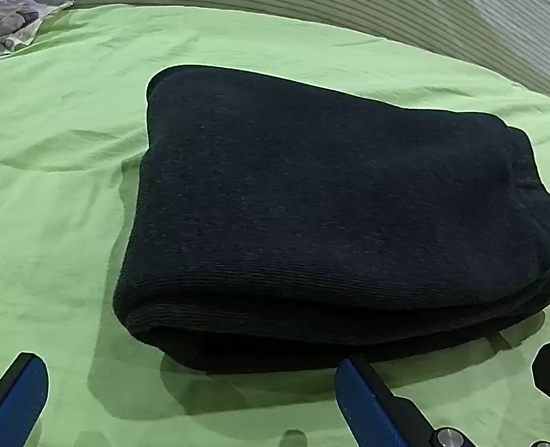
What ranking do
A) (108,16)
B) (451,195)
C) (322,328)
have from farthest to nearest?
(108,16) > (451,195) > (322,328)

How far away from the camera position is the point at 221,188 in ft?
0.47

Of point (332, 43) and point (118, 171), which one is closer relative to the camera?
point (118, 171)

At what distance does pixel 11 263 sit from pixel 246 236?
0.14 meters

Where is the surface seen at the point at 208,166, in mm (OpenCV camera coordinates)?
(-26, -22, 149)

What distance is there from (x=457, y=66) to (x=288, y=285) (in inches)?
21.62

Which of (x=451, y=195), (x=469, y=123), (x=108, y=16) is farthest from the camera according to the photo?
(x=108, y=16)

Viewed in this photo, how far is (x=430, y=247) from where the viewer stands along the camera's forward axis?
156 millimetres

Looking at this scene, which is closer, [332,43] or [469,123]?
[469,123]

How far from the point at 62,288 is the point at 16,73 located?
31.2 cm

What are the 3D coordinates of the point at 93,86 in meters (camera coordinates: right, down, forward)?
(-0.166, -0.134, 0.323)

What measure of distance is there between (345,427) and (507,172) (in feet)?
0.54

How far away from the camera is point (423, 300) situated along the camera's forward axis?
0.14 meters

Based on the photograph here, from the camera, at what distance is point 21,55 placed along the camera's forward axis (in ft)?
1.21

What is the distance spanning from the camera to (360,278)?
0.442 feet

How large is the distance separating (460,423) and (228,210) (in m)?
0.15

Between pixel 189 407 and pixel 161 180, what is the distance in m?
0.09

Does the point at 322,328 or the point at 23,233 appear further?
the point at 23,233

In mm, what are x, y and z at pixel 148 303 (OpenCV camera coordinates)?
(-41, 26, 119)

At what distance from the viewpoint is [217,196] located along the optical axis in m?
0.14

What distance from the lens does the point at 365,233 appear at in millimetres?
150

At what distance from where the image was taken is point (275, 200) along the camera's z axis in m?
0.15

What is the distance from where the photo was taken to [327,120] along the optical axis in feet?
0.64
